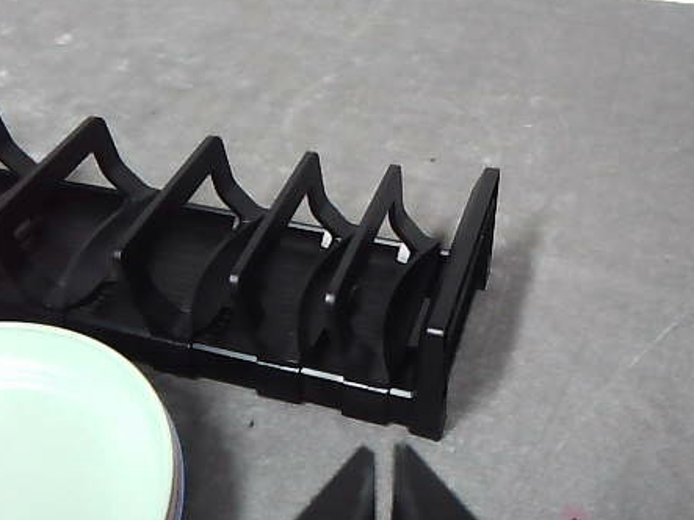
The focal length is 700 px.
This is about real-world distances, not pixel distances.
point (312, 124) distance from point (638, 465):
339 mm
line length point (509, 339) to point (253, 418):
142 mm
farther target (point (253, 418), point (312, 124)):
point (312, 124)
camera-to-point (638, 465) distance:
317 mm
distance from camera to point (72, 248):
424 mm
